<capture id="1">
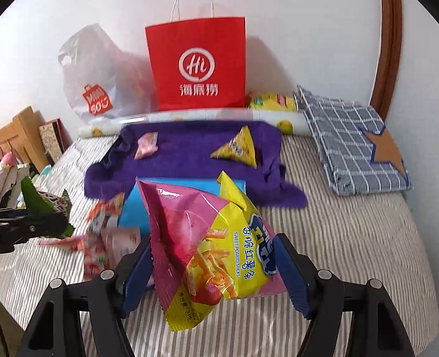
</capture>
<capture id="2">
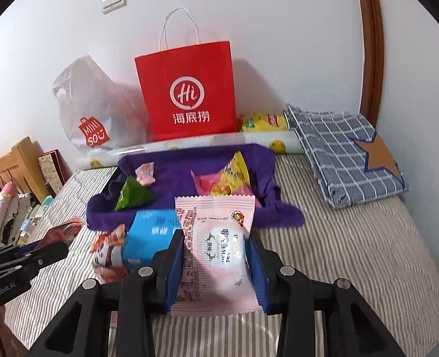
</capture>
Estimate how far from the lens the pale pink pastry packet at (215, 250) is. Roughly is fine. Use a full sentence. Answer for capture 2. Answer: Seen from the camera, the pale pink pastry packet at (215, 250) lies at a depth of 10 cm.
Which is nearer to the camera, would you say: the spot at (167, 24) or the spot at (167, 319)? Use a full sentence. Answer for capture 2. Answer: Between the spot at (167, 319) and the spot at (167, 24), the nearer to the camera turns out to be the spot at (167, 319).
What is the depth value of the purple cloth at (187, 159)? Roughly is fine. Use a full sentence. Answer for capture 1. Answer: The purple cloth at (187, 159) has a depth from the camera of 37 cm.
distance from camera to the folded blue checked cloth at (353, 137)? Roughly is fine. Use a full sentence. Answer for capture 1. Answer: The distance between the lens and the folded blue checked cloth at (353, 137) is 37 cm.
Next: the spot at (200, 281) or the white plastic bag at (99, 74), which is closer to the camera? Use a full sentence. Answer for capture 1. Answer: The spot at (200, 281) and the white plastic bag at (99, 74) differ in depth, and the closer of them is the spot at (200, 281).
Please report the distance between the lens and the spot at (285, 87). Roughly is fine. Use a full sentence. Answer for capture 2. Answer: As far as I can tell, the spot at (285, 87) is 52 cm from the camera.
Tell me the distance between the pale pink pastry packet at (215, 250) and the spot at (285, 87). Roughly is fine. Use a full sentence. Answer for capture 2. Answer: The direct distance between the pale pink pastry packet at (215, 250) and the spot at (285, 87) works out to 56 cm.
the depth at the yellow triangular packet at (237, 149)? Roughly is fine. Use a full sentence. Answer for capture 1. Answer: The yellow triangular packet at (237, 149) appears at a camera distance of 34 cm.
